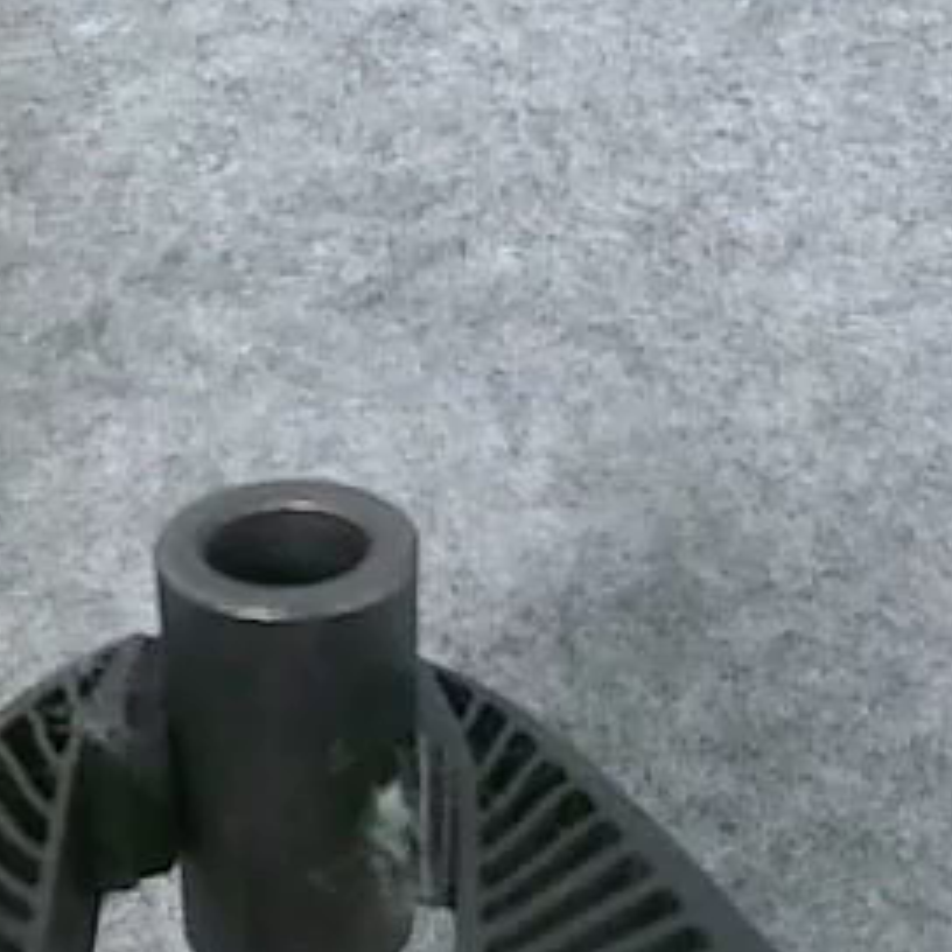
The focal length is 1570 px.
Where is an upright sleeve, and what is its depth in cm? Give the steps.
Pixel: (288, 677)
Edge pixels: (174, 742), (415, 735)
Size in the image = √((415 − 174)² + (742 − 735)²) = 241 px
Physical size ≈ 1.8 cm
Depth = focal length × physical size ÷ size in the image = 1570 × 1.8 ÷ 241 = 11.7 cm
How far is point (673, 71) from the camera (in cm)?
32.0
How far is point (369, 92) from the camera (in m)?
0.318
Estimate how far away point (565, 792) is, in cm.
10.9
